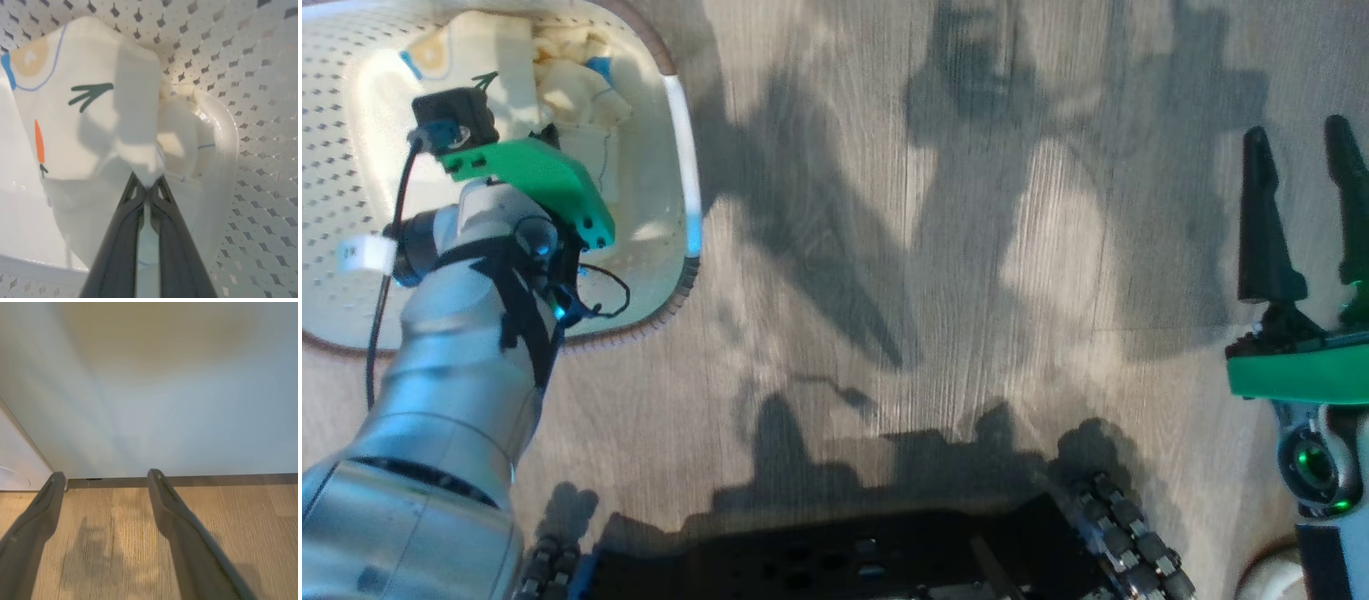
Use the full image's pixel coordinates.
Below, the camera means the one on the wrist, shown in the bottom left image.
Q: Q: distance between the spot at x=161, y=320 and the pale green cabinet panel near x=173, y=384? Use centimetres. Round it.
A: 6 cm
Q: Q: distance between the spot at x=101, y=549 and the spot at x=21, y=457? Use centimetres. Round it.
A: 21 cm
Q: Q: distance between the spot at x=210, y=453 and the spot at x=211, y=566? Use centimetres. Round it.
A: 23 cm
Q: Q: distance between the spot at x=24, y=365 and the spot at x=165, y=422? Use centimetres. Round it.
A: 15 cm
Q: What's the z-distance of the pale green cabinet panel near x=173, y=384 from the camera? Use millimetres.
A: 191 mm
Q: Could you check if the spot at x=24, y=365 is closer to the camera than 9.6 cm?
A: no
